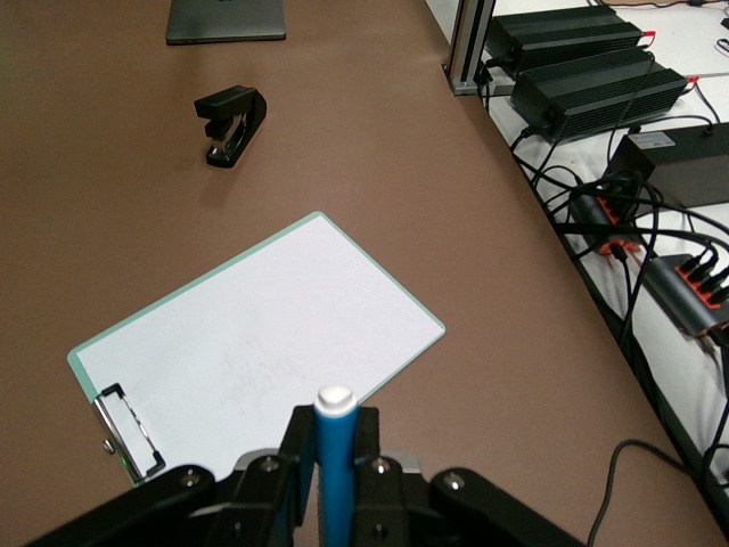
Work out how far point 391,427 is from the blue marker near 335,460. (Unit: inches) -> Around 10.3in.
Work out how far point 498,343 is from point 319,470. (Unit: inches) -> Around 13.2in.
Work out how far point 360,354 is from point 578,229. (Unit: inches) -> Around 12.4in.
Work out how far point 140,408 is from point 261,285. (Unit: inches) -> Around 6.5in.
